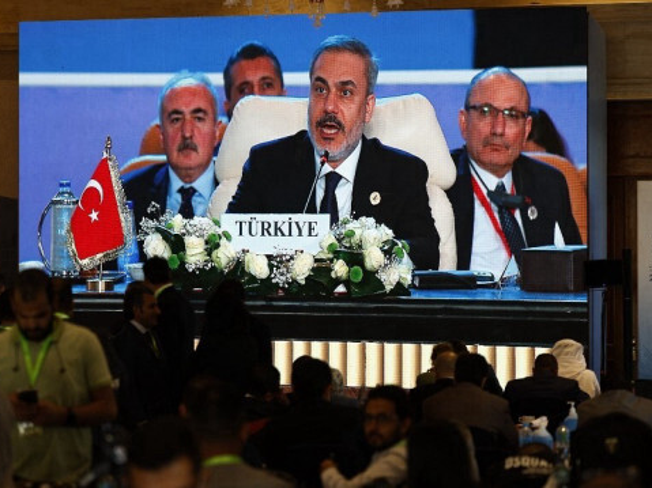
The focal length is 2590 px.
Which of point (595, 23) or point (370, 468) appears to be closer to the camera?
point (370, 468)

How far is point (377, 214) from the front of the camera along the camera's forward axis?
791 inches

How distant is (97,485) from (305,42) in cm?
1512

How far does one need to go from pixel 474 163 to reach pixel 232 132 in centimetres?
206

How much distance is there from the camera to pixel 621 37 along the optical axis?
2220 centimetres

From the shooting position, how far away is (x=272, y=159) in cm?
2047

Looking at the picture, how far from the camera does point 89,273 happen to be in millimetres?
20625

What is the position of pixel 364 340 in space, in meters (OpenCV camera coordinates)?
(0.28, 0.72, 19.24)

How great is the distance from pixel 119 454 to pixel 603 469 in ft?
6.56

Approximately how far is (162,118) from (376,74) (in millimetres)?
1875

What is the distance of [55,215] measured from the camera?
2106 cm

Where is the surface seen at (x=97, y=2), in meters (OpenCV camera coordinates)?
(-2.07, -2.19, 23.49)

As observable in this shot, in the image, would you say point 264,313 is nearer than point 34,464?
No

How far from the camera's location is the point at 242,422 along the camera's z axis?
24.4ft

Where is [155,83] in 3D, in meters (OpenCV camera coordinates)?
(-1.38, -1.30, 21.06)

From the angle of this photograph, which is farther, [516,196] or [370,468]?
[516,196]

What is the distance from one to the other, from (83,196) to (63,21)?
5.07 feet

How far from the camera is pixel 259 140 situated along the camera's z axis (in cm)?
2067

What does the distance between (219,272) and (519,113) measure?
2.70 meters

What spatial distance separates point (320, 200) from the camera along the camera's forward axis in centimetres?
2030

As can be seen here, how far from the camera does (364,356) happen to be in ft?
63.4
